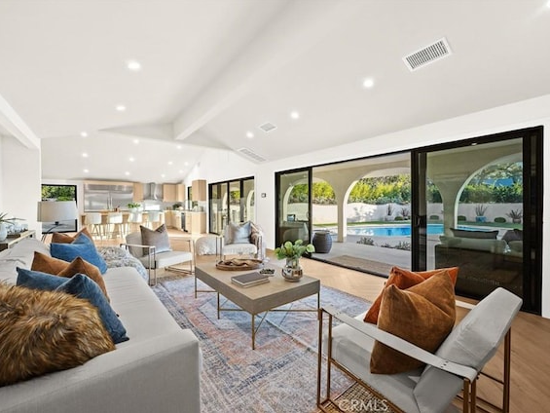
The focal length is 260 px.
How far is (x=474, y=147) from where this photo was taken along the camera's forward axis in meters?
3.14

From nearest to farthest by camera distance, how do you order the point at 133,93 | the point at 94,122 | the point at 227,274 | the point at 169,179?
the point at 227,274 < the point at 133,93 < the point at 94,122 < the point at 169,179

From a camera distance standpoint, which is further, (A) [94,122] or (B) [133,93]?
(A) [94,122]

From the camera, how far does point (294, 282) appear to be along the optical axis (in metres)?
2.49

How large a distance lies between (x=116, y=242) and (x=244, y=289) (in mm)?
7488

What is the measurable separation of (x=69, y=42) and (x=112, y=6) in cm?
59

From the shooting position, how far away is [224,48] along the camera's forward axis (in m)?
2.70

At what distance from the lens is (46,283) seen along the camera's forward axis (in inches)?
54.7

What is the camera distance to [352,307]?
2977 millimetres

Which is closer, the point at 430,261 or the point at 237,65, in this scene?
the point at 237,65

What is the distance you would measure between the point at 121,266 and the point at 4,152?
336 centimetres

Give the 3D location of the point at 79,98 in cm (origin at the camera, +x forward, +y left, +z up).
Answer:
(331, 245, 135)

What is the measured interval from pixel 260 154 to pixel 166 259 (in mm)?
3220

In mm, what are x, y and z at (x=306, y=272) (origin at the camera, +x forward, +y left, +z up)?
(4422, -528, -1111)

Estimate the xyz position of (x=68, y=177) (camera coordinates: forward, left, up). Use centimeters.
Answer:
(932, 727, 101)

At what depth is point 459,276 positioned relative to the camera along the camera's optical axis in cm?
330

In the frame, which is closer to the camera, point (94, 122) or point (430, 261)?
point (430, 261)

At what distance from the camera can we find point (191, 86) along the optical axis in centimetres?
359

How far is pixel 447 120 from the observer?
3.30 meters

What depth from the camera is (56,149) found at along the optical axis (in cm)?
734

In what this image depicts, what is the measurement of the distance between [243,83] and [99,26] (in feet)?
4.36

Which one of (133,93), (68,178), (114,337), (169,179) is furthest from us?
(169,179)

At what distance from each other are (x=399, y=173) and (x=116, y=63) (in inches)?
276
